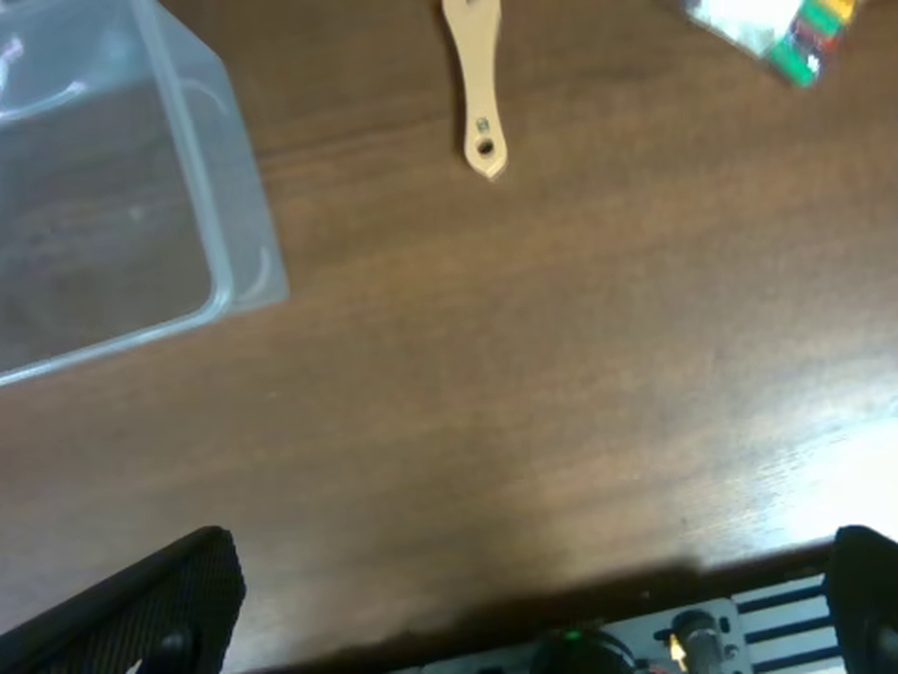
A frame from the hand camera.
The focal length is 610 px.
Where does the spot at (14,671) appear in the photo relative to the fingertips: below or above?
below
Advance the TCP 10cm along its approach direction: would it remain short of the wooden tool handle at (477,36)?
yes
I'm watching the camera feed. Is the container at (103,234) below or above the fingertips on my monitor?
above
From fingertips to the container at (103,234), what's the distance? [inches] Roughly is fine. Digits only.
17
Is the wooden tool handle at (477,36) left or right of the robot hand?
left
